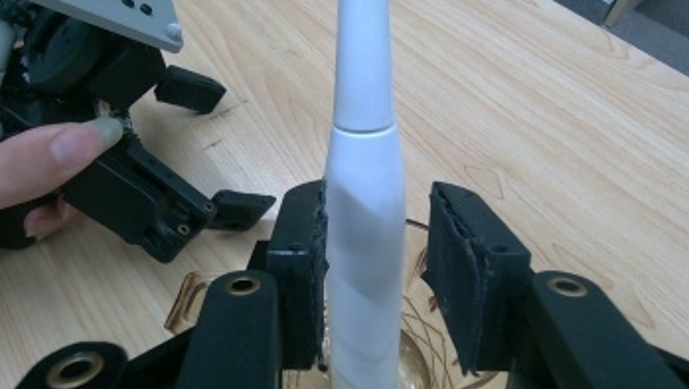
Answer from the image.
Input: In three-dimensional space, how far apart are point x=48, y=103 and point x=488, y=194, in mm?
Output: Approximately 231 mm.
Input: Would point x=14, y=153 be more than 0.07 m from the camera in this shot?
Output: Yep
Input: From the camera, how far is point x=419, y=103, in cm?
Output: It's about 30.1 cm away.
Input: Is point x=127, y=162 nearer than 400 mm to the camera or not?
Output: Yep
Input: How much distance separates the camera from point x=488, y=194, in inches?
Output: Estimated at 10.4 in.
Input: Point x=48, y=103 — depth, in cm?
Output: Around 17.2 cm.
